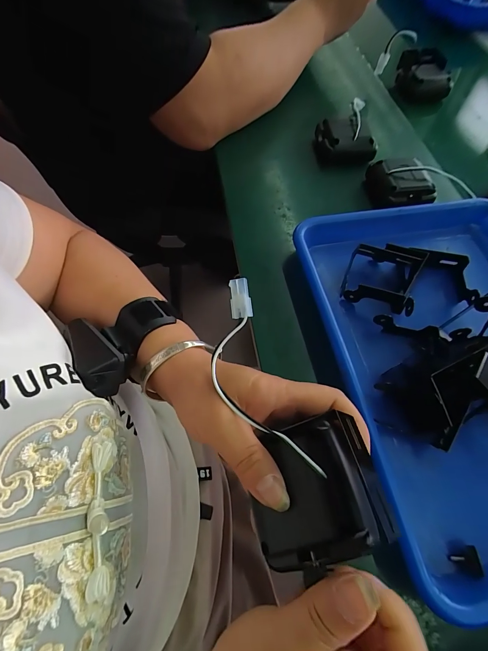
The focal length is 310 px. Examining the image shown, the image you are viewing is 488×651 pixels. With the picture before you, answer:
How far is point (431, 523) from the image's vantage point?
0.743 ft

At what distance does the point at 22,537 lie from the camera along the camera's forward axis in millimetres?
150

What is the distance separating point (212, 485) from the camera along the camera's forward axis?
0.340m

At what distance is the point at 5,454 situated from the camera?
0.150 m

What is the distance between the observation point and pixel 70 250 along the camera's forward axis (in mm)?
266

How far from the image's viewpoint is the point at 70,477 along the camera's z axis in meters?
0.171

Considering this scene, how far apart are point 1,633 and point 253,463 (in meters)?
0.125

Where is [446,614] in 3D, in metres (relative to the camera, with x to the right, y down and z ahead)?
(0.119, 0.169, 0.182)

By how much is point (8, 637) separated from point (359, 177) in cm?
48.4

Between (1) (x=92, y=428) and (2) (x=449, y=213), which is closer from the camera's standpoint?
(1) (x=92, y=428)

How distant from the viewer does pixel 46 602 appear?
0.478 ft

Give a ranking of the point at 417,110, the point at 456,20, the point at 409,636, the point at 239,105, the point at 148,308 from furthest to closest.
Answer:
the point at 456,20 > the point at 417,110 > the point at 239,105 > the point at 148,308 > the point at 409,636

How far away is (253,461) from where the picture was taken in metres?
0.170

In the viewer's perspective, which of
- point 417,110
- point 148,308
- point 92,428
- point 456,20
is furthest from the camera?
point 456,20

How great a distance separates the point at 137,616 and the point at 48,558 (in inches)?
4.36

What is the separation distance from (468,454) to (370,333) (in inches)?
4.77

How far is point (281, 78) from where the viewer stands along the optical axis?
16.33 inches

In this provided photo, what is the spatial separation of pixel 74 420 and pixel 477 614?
0.861 feet

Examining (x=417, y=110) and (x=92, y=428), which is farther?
(x=417, y=110)

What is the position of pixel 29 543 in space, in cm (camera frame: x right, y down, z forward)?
(-10.4, 10.6, 15.1)

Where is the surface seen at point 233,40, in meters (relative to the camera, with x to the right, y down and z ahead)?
(-0.013, -0.345, 0.376)

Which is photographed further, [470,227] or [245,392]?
[470,227]

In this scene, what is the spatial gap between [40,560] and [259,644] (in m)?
0.111
